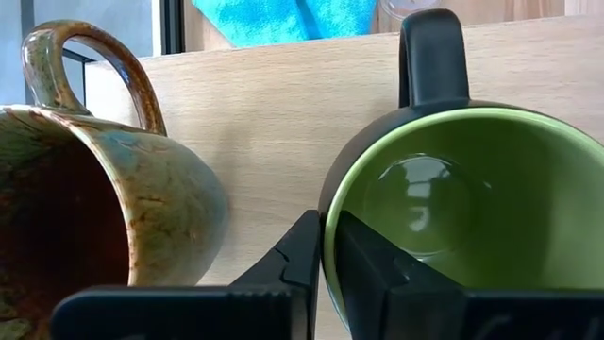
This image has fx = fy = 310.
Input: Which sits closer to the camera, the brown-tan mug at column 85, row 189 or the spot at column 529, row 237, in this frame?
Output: spot at column 529, row 237
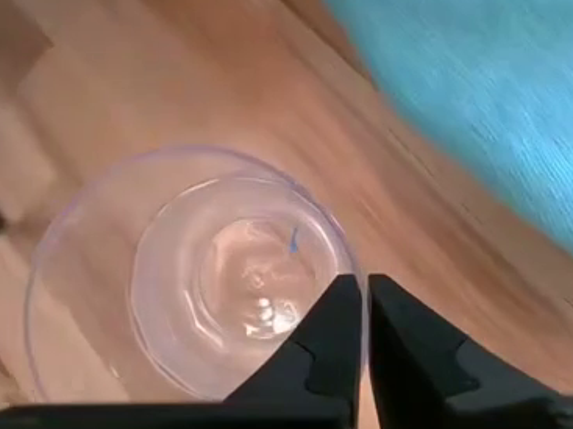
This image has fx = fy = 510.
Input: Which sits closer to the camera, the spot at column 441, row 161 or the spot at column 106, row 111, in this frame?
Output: spot at column 441, row 161
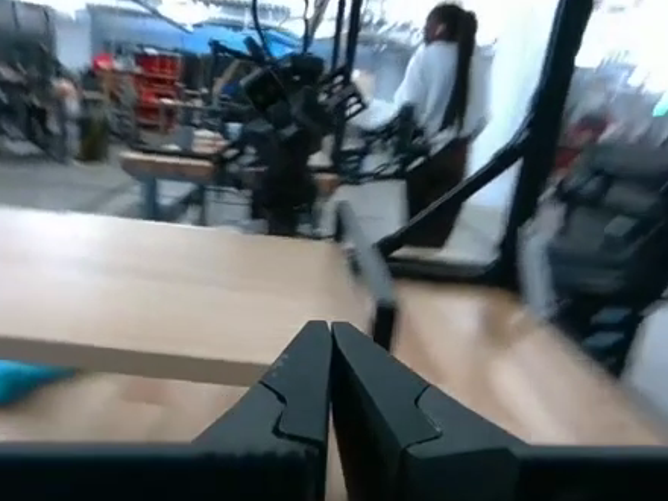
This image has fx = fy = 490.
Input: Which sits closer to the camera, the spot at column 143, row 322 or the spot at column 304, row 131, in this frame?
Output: spot at column 143, row 322
